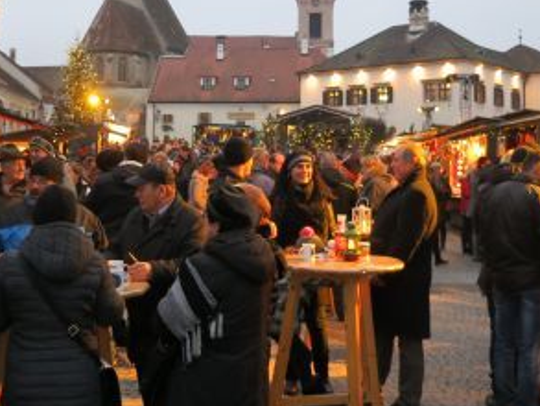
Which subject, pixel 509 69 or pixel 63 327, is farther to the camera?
pixel 509 69

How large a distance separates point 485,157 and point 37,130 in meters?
10.9

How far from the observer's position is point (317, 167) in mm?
8702

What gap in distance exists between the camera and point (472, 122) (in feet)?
73.6

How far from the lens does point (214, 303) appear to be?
3840 mm

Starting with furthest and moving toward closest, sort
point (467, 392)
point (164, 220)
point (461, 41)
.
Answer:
1. point (461, 41)
2. point (467, 392)
3. point (164, 220)

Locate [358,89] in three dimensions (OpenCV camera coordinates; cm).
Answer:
(698, -901, 6771)

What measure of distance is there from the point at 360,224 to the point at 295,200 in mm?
600

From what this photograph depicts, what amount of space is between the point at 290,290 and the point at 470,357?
3194 mm

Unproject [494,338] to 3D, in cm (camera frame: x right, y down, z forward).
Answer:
(168, 100, 668)

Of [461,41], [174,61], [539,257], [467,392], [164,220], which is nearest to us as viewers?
[164,220]

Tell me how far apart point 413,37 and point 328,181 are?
198 feet

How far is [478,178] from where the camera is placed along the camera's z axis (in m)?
14.3

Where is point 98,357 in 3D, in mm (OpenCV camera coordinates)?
(-770, 683, 3886)

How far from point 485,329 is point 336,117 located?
138 ft

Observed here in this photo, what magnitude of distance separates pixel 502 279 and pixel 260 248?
9.54ft

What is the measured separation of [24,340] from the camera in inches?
146

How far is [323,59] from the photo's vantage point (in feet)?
251

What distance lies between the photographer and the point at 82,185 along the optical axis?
1142 centimetres

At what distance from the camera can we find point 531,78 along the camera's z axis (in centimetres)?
7124

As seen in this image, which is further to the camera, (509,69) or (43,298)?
(509,69)

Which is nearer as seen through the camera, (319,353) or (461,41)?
(319,353)

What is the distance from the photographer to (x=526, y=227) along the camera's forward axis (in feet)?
20.5
